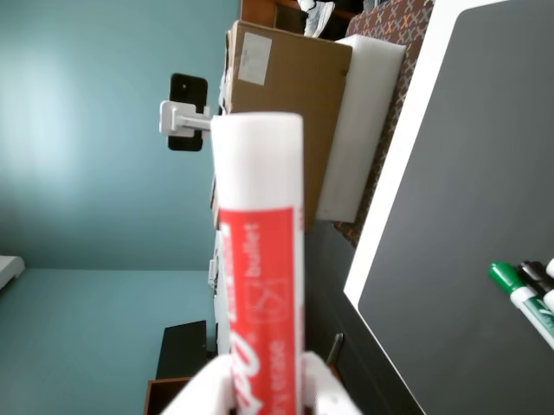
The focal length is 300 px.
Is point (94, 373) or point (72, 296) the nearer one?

point (94, 373)

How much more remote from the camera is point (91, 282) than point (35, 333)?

1.8 feet

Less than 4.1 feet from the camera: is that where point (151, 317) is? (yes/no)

no

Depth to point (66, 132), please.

7.9 feet

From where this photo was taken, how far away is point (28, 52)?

7.1 feet

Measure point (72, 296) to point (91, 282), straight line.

0.7 feet

